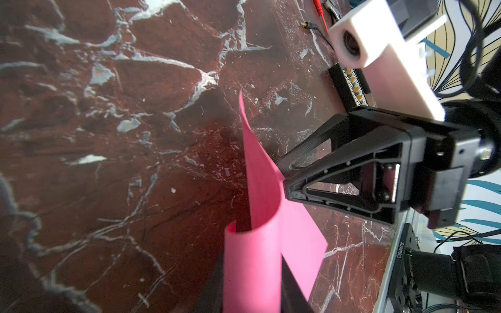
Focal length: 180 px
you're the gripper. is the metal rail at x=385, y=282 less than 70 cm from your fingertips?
Yes

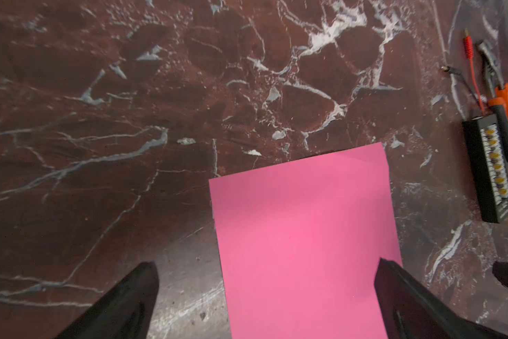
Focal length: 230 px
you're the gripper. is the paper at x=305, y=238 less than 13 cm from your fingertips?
Yes

